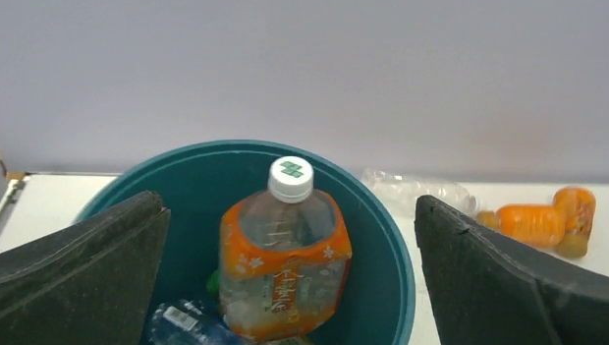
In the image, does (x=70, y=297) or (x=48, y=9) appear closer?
(x=70, y=297)

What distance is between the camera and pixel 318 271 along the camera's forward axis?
1.113 ft

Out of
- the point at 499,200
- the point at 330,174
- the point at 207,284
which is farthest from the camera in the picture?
the point at 499,200

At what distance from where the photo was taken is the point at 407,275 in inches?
11.88

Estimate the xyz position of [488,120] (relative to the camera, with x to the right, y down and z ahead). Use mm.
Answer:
(297, -84, 681)

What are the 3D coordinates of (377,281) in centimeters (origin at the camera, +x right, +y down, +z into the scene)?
(5.9, 8.7, 34.4)

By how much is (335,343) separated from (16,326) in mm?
383

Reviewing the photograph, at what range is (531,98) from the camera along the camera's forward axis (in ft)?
2.16

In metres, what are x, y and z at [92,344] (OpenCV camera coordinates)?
(-0.050, 0.040, 0.100)

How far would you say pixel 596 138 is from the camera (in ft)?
2.41

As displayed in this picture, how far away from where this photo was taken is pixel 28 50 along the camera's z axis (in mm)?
527

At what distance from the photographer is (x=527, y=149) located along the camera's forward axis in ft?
2.43

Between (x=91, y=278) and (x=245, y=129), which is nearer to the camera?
(x=91, y=278)

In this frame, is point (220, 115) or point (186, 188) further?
point (220, 115)

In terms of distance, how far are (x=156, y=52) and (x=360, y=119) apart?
310 mm

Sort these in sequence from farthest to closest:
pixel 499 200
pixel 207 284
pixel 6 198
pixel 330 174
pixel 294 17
pixel 499 200, pixel 6 198, pixel 294 17, pixel 207 284, pixel 330 174

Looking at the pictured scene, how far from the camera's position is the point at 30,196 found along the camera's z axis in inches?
25.34

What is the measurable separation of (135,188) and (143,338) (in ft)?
0.48

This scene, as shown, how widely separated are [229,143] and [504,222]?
48.4cm

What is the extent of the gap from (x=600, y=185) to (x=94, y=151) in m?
0.91

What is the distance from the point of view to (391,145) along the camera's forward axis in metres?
0.70

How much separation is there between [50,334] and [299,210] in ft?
0.77

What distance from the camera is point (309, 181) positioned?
0.29 meters
